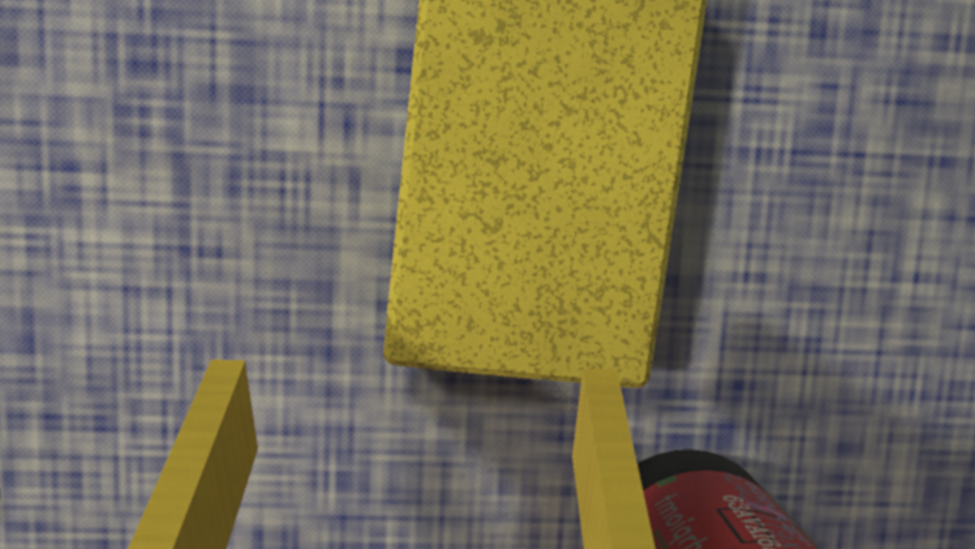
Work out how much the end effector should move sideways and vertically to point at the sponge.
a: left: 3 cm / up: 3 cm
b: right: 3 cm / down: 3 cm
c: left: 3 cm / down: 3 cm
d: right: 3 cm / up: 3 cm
d
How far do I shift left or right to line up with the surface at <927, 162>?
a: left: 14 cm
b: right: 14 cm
b
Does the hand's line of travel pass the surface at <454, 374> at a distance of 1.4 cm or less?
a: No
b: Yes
a
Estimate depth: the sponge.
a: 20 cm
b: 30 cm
a
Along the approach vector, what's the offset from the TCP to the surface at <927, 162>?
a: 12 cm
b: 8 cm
b
